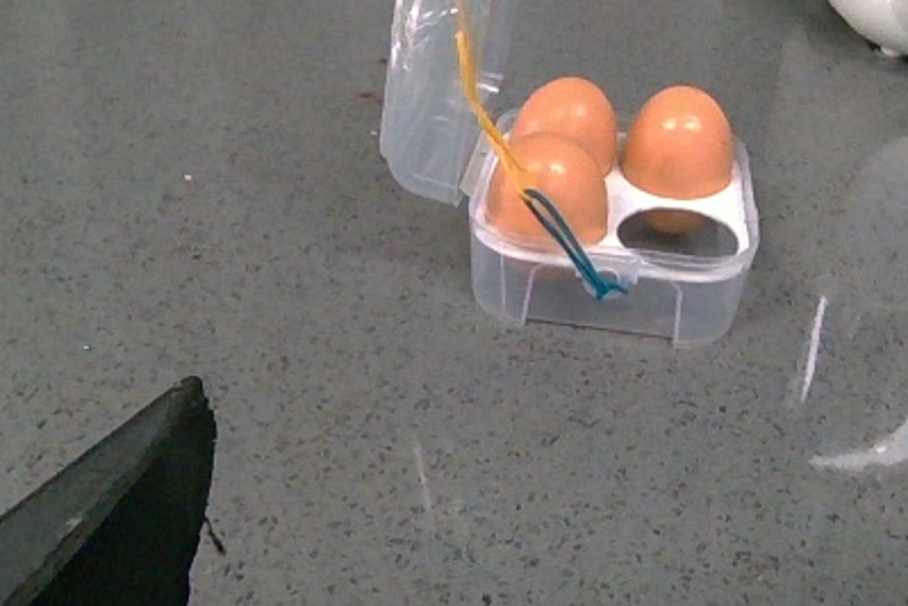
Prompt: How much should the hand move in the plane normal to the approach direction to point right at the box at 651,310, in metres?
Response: right: 0.042 m, down: 0.109 m

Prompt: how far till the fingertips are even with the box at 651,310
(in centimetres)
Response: about 17.1 cm

